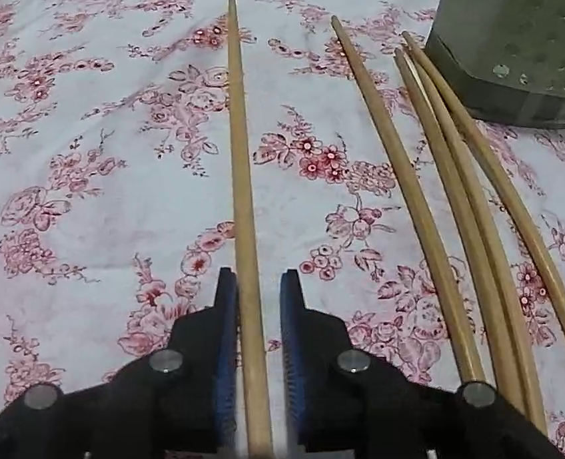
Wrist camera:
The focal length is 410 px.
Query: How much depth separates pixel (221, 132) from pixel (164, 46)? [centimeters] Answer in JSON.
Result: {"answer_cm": 3.2}
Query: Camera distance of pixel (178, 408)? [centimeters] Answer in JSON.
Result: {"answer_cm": 7.2}
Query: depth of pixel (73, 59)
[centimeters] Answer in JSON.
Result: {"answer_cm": 19.2}
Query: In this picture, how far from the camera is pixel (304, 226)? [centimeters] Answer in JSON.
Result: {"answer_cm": 15.0}
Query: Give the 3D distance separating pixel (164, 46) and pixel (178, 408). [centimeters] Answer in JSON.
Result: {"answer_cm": 19.3}
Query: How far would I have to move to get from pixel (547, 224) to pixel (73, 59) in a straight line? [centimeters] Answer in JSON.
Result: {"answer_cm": 26.0}
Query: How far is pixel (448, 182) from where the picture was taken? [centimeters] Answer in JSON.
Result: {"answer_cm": 17.0}
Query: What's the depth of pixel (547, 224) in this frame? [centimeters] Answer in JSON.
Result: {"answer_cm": 16.4}
